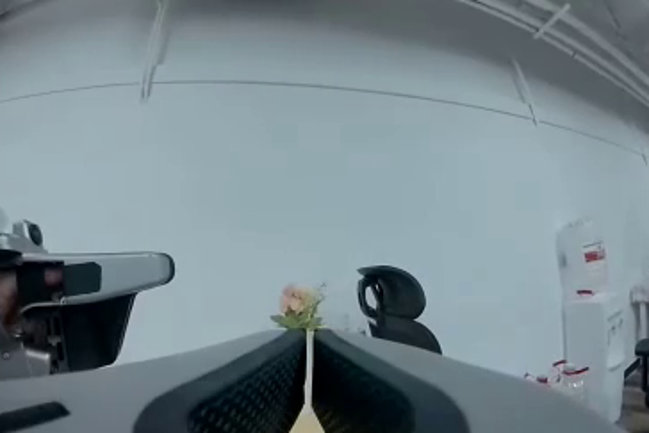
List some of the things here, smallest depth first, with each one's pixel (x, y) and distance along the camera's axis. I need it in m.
pink flower bouquet: [298, 305], 0.666 m
black office chair: [391, 300], 0.785 m

